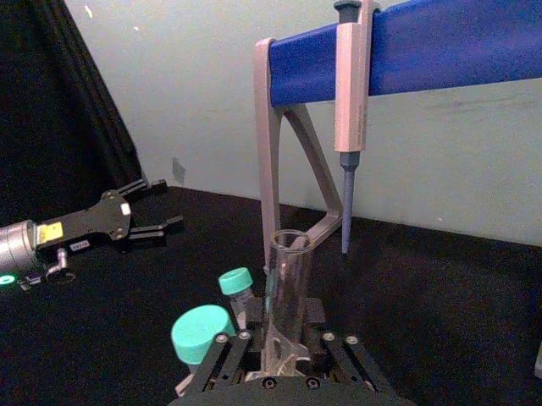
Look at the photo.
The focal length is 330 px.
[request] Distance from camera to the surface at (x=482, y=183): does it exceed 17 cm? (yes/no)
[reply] yes
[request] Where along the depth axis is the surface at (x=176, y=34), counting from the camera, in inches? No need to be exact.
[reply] 24 in
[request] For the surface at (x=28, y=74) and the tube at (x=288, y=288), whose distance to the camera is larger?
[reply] the surface at (x=28, y=74)
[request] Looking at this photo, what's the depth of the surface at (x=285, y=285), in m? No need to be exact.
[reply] 0.13 m
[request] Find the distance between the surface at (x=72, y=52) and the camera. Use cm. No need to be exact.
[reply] 84 cm
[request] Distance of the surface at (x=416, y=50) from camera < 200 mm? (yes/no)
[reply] no
